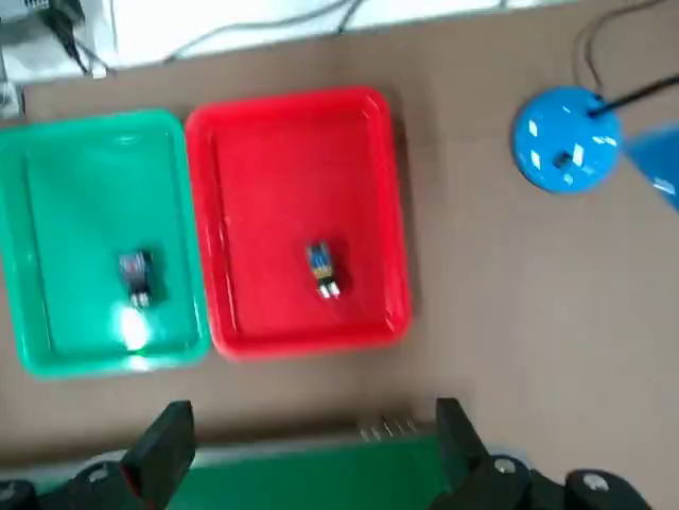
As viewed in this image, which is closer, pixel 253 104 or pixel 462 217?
pixel 253 104

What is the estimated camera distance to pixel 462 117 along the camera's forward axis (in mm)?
550

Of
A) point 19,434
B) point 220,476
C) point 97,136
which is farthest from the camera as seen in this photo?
point 19,434

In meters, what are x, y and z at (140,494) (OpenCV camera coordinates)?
(-0.051, 0.061, 0.104)

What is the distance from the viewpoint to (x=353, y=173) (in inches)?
21.79

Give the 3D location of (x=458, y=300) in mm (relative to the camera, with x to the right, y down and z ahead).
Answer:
(162, 59, 563)

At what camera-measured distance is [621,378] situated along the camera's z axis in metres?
0.564

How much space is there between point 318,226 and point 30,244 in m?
0.400

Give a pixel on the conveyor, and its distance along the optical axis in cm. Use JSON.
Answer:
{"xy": [319, 473], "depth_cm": 50.6}

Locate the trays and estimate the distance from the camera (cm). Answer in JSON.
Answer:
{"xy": [387, 211], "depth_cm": 53.3}

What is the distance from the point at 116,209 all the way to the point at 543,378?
63.5cm

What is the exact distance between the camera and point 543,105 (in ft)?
1.738

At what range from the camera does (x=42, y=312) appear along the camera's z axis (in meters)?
0.570

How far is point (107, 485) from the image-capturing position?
92 mm

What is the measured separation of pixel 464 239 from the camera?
55.8 cm

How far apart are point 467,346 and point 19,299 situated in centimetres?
61.0

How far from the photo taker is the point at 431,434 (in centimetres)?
50.3

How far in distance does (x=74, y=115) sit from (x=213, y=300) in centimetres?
32.0

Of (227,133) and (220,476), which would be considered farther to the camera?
(227,133)
